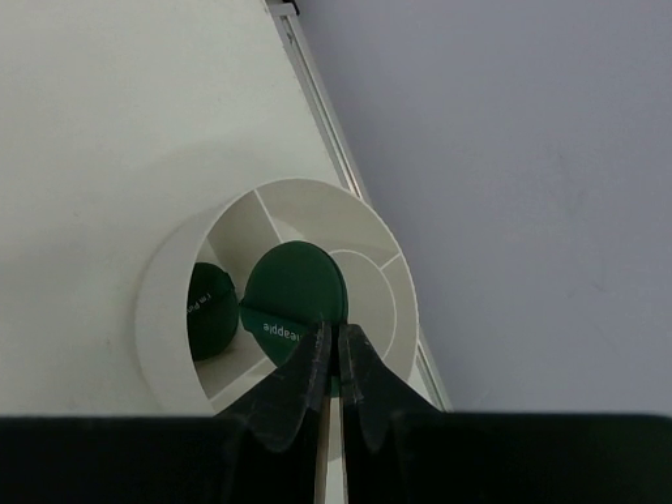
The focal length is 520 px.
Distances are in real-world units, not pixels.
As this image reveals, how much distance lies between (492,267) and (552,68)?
16.0 cm

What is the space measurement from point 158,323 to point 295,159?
19.3cm

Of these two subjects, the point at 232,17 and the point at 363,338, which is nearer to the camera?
the point at 363,338

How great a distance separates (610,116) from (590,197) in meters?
0.056

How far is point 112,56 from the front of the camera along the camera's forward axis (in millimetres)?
314

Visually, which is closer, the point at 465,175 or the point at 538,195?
the point at 538,195

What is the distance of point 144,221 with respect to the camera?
12.16 inches

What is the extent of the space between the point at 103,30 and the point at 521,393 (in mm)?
428

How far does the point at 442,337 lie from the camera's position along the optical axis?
0.489m

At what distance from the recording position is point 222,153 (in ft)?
1.154

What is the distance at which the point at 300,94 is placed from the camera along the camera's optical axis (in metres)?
0.406

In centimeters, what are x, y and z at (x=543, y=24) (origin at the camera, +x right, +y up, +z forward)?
(13.6, 14.9, 33.7)

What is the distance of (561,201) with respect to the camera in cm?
37.2

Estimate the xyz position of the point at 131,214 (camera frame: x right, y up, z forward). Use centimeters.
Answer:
(-12.2, 2.2, 30.4)

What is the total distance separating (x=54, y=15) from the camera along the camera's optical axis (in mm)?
295

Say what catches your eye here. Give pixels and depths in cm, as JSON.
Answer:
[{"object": "bowl", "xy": [170, 295], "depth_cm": 23.0}, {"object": "green disc", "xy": [295, 293], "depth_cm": 15.2}]

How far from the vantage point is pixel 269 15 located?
0.399 metres

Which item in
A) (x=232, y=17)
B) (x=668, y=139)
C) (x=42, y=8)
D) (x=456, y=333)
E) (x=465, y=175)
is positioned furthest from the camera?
(x=456, y=333)
